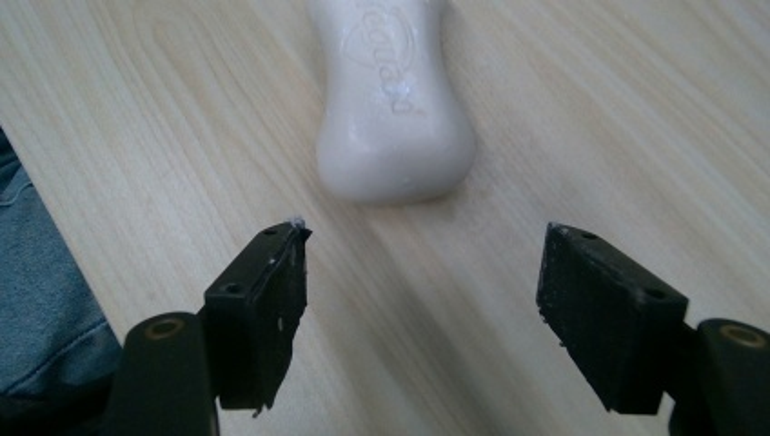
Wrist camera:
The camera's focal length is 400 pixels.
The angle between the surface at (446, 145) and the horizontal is 25°.
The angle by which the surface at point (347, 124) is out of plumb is 67°.
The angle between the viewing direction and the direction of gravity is 10°.
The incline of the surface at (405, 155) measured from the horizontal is 19°.
